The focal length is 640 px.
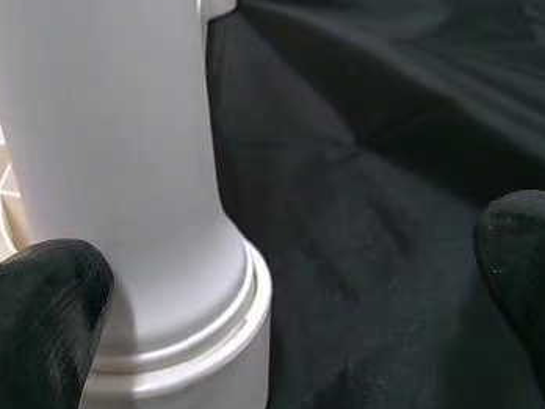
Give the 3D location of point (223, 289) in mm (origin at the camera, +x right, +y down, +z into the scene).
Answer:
(-10, 16, 122)

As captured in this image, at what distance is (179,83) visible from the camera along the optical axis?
0.331ft

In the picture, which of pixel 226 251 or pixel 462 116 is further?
pixel 462 116

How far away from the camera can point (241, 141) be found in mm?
282

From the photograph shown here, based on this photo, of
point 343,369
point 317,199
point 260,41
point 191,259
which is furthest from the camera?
point 260,41

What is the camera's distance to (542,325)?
0.082 m

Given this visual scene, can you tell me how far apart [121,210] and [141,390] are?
0.035m

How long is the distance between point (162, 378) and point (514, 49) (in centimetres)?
34.3

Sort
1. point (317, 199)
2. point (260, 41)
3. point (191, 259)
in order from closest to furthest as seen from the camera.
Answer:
point (191, 259)
point (317, 199)
point (260, 41)

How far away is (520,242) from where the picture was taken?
91mm

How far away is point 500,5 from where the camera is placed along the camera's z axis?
47.2 centimetres

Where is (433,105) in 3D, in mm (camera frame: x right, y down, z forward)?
(76, -47, 305)

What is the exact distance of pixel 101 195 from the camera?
101 millimetres

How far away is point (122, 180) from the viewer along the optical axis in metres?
0.101

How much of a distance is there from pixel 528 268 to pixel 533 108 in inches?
9.33

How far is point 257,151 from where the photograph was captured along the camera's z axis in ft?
0.896

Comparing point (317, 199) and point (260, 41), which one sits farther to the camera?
point (260, 41)

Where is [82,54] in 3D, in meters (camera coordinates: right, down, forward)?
(-0.028, -0.022, 0.091)

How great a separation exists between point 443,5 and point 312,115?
0.228 m

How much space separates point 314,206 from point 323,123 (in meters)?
0.074

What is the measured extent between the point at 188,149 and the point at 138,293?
0.027 metres

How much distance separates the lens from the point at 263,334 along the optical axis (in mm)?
132

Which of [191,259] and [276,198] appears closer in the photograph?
[191,259]
